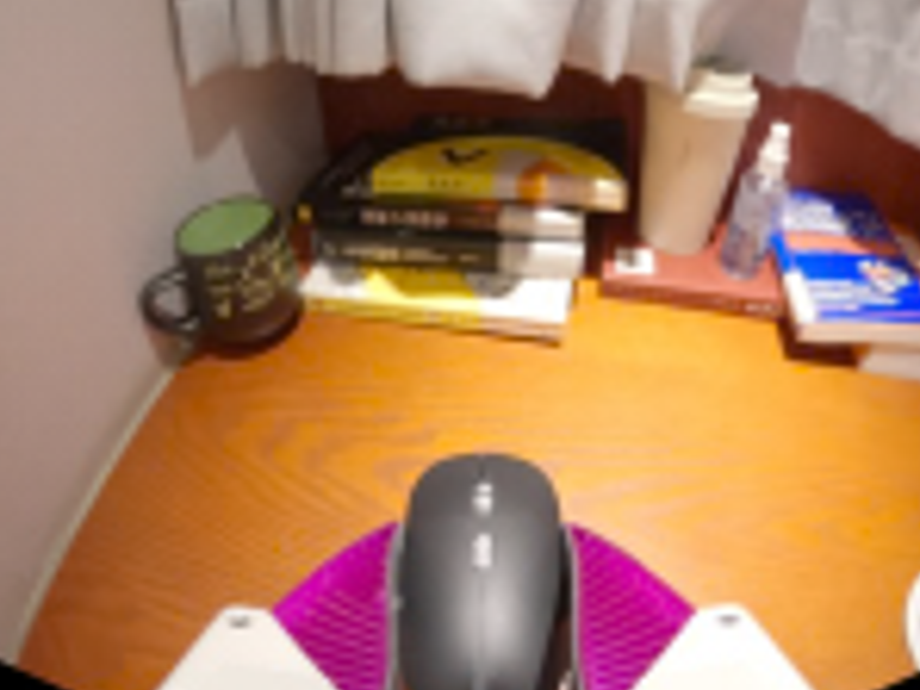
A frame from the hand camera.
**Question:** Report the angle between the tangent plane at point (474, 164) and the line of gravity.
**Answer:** About 86 deg

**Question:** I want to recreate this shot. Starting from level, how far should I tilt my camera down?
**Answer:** About 45 deg

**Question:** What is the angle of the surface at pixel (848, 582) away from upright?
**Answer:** About 90 deg

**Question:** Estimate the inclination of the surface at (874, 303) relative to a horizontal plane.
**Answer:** About 7 deg

